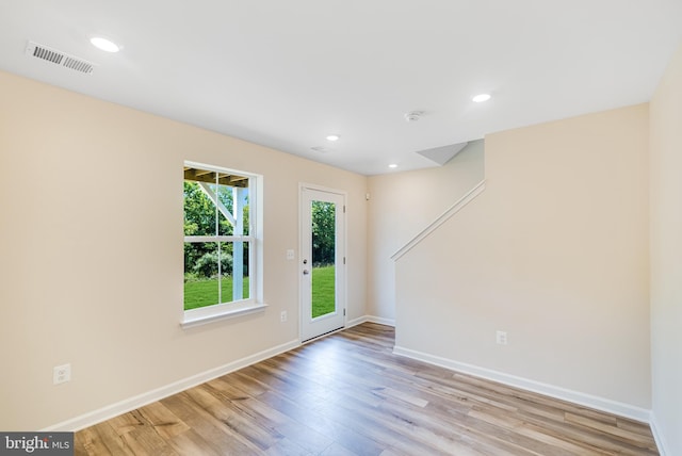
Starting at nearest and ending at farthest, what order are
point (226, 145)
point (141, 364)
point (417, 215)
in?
point (141, 364) < point (226, 145) < point (417, 215)

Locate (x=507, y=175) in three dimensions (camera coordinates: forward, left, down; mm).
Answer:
(2951, -1586, -502)

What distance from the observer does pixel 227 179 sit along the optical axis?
334 centimetres

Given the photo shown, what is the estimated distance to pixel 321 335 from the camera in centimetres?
430

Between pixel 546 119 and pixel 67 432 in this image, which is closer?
pixel 67 432

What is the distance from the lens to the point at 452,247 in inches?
129

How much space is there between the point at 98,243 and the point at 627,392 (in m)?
4.18

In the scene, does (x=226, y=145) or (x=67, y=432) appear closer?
(x=67, y=432)

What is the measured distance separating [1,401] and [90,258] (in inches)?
37.6

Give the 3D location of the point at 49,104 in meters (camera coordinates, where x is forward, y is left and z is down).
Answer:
(2.12, 1.99, -0.84)

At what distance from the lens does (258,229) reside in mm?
3564

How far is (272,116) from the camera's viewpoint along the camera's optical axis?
8.71ft

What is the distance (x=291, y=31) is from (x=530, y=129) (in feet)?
7.75

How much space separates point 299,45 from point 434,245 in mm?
2455

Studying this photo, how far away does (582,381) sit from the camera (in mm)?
2559

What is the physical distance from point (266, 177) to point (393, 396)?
2.59 meters

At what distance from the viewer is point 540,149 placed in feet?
9.12

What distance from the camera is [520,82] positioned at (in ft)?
6.77

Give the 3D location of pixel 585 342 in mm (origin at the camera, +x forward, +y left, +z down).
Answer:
(2547, -2007, 940)

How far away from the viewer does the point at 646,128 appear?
2375 mm

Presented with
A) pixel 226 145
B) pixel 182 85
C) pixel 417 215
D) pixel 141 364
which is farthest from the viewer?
pixel 417 215

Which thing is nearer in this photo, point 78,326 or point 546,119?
point 78,326

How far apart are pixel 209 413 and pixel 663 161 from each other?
12.0 ft
